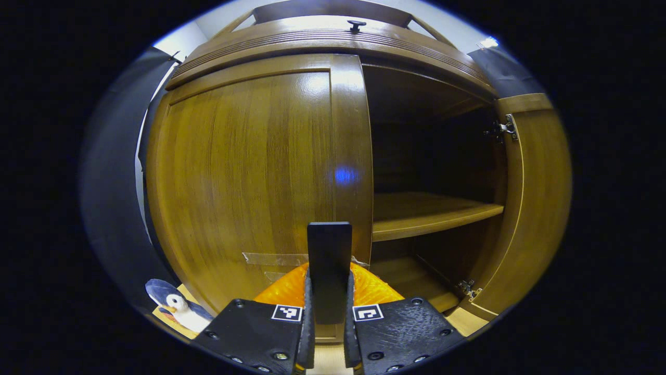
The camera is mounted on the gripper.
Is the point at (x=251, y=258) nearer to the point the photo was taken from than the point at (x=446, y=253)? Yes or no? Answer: Yes.
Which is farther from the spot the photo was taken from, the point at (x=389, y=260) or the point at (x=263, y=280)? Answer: Checking the point at (x=389, y=260) against the point at (x=263, y=280), the farther from the camera turns out to be the point at (x=389, y=260).
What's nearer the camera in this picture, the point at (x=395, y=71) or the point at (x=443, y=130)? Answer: Looking at the point at (x=395, y=71) and the point at (x=443, y=130), what sits nearer the lens is the point at (x=395, y=71).
